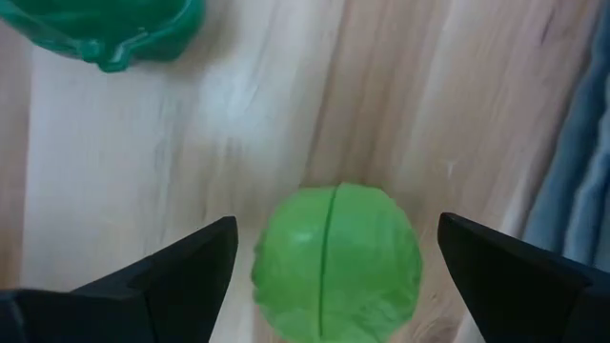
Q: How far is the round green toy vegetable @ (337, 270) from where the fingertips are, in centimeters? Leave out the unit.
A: 2.6
